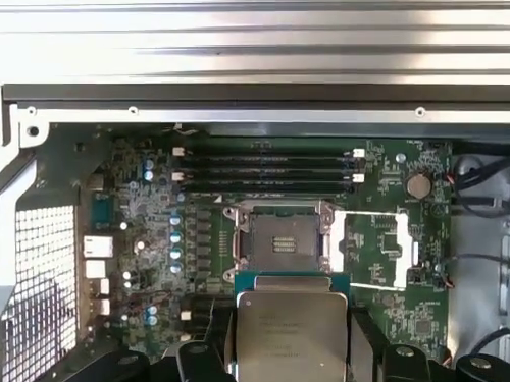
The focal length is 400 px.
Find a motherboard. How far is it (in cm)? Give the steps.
Pixel: (196, 208)
Endpoints: (113, 245), (448, 245)
Size in pixels = 448 - 113 = 335 px
Physical size ≈ 28.6 cm
Distance = focal length × physical size / size in pixels = 400 × 28.6 / 335 = 34.1 cm
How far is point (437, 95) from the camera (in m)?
0.193
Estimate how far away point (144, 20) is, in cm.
19.1
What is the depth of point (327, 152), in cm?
34.3
